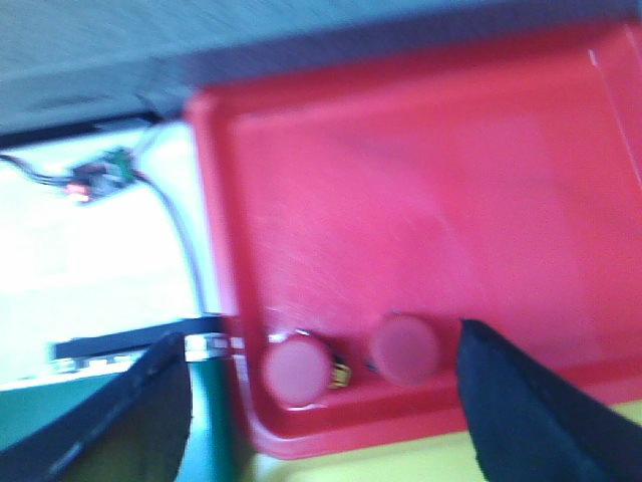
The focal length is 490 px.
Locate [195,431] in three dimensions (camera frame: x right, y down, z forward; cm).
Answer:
(-6.7, 11.0, 27.0)

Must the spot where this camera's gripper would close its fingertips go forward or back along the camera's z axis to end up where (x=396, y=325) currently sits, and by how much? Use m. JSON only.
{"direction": "forward", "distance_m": 0.147}

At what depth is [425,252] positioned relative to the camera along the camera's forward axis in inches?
13.73

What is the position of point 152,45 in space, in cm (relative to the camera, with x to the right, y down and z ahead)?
(-10.0, -11.1, 30.2)

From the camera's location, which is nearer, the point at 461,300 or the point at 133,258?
the point at 461,300

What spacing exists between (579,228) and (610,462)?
31.7 cm

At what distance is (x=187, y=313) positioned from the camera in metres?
0.356

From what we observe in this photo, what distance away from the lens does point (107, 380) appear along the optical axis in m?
0.279

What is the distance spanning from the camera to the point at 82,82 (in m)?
0.320

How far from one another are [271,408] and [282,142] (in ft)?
0.620

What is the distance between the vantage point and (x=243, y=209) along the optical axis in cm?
35.8

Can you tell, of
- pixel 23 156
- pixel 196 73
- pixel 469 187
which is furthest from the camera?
pixel 23 156

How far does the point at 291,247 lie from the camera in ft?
1.171

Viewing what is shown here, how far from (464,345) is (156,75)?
28.5 centimetres

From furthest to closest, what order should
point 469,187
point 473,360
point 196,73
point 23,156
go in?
point 23,156 > point 469,187 > point 196,73 > point 473,360

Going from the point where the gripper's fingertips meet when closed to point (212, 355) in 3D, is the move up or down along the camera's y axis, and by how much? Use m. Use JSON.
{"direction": "down", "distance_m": 0.040}

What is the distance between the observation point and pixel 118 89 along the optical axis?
33.5cm

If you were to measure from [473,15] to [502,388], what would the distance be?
0.279 meters

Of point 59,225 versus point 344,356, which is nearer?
point 344,356

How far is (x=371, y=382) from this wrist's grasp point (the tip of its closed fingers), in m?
0.228

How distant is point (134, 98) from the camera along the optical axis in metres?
0.366

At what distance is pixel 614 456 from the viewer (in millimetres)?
63

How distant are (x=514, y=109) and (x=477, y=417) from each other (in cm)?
31.3

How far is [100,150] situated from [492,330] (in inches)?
14.15

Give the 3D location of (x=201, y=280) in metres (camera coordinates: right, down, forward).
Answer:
(-0.085, 0.037, 0.361)

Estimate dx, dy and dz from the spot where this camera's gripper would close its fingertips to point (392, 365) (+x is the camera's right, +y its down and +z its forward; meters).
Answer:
(0.036, 0.039, 0.143)
